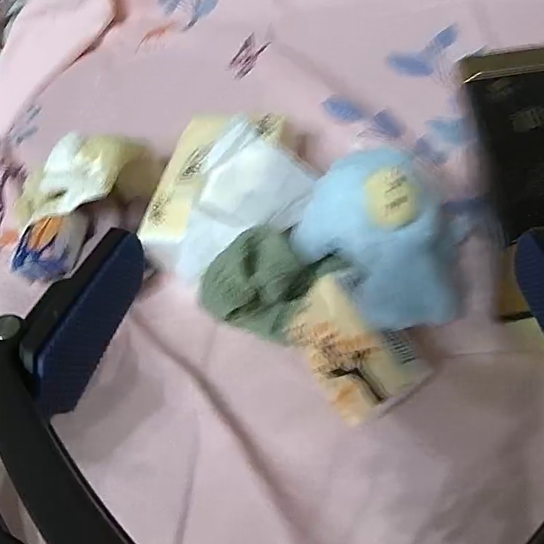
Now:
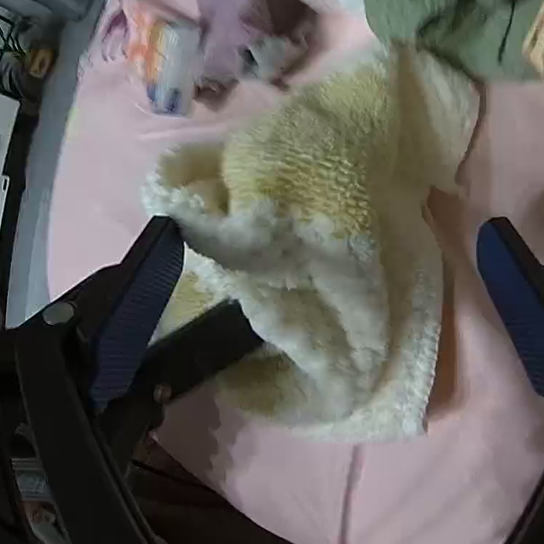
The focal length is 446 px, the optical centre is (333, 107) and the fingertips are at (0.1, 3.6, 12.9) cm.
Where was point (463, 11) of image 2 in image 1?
[254, 304]
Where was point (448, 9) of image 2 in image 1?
[245, 304]
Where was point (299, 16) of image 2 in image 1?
[146, 264]
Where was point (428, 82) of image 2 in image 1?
[228, 338]
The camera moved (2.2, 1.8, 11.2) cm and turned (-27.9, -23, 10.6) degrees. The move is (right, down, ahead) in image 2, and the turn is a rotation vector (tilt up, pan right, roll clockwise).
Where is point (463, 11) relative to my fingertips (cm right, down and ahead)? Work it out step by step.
Same point in image 1: (254, 304)
Lens distortion: too large to triangulate
Depth ≈ 13.9 cm
Right of the camera ≈ 4.2 cm
Down from the camera ≈ -3.1 cm
Offset = (right, down, depth) − fingertips = (4.2, -3.1, 13.9) − (0.1, 3.6, 12.9) = (4.1, -6.7, 1.0) cm
Between the fingers? no
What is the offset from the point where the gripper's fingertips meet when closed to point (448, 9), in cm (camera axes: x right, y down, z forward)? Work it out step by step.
Same point in image 1: (245, 304)
Lens distortion: too large to triangulate
Depth ≈ 13.5 cm
Right of the camera ≈ 3.6 cm
Down from the camera ≈ -3.1 cm
Offset = (right, down, depth) − fingertips = (3.6, -3.1, 13.5) − (0.1, 3.6, 12.9) = (3.5, -6.7, 0.6) cm
Between the fingers? no
